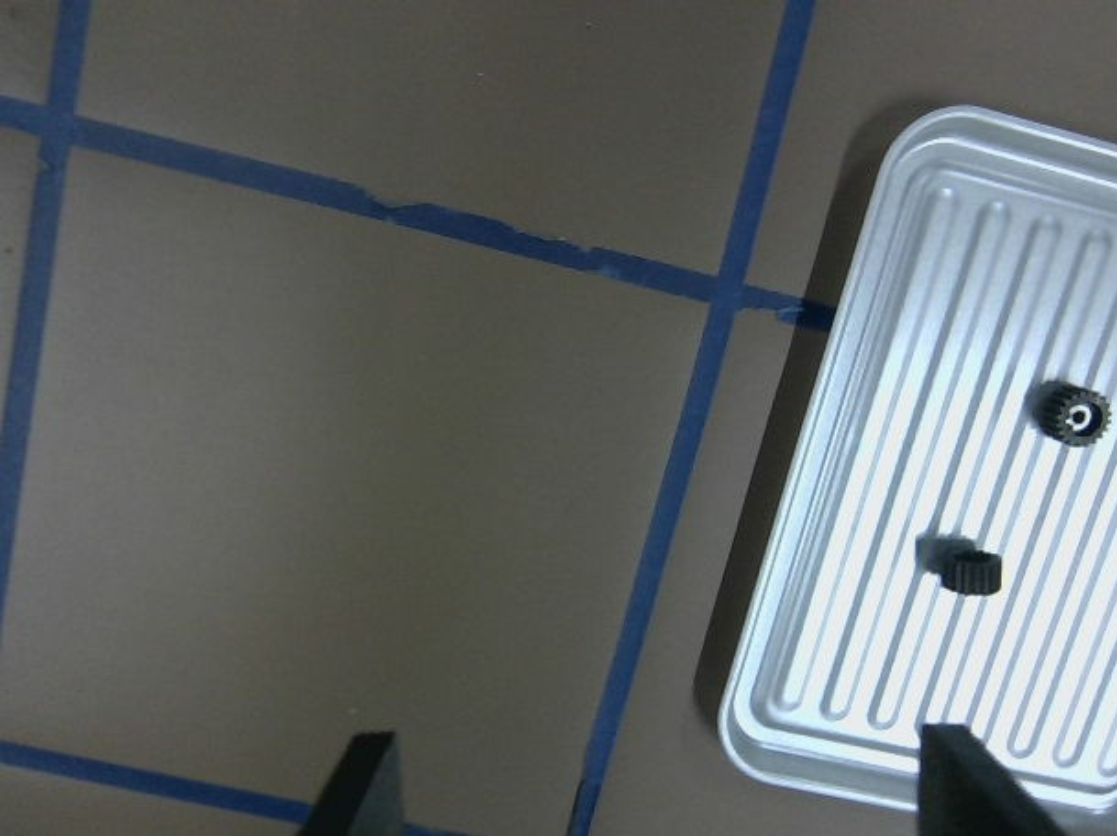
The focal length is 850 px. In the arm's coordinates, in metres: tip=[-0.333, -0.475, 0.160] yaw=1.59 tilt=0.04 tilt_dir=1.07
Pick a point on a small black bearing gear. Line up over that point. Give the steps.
Small black bearing gear: pixel (1073, 413)
Spot straight below the gripper: (605, 532)
Error right in the image ≈ 0.175 m
Error up in the image ≈ 0.042 m
Image right, in the arm's axes = (cos(yaw), sin(yaw)) = (cos(1.59), sin(1.59)) = (-0.019, 1.000)
Image up, in the arm's axes = (-sin(yaw), cos(yaw)) = (-1.000, -0.019)
Move = error right × image right + error up × image up = 0.175 × (-0.019, 1.000) + 0.042 × (-1.000, -0.019) = (-0.045, 0.174) m
New position = tip + move = (-0.333, -0.475) + (-0.045, 0.174) = (-0.378, -0.301) m
Length of the move = √((-0.045)² + 0.174²) = 0.180 m
Lined up before moving (within 0.02 m)? 0.180 ≥ 0.02, so no
